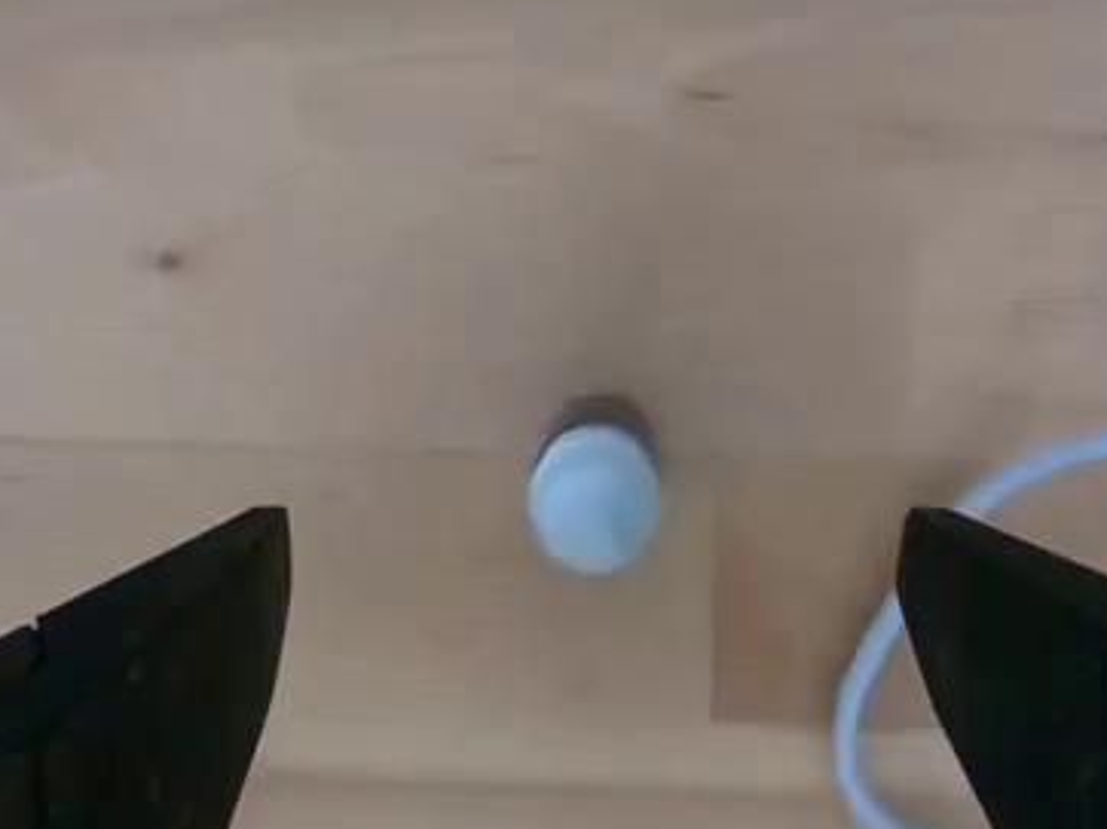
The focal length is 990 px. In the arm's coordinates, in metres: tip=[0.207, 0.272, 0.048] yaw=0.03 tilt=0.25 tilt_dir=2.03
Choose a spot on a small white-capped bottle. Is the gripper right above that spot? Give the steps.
Small white-capped bottle: pixel (588, 494)
Spot straight below the gripper: (568, 509)
Error right in the image ≈ 0.002 m
Error up in the image ≈ 0.003 m
Image right, in the arm's axes = (cos(yaw), sin(yaw)) = (cos(0.03), sin(0.03)) = (1.000, 0.030)
Image up, in the arm's axes = (-sin(yaw), cos(yaw)) = (-0.030, 1.000)
Move = error right × image right + error up × image up = 0.002 × (1.000, 0.030) + 0.003 × (-0.030, 1.000) = (0.002, 0.003) m
New position = tip + move = (0.207, 0.272) + (0.002, 0.003) = (0.209, 0.275) m
Distance to move = √(0.002² + 0.003²) = 0.004 m
Lined up (within 0.02 m)? 0.004 < 0.02, so yes
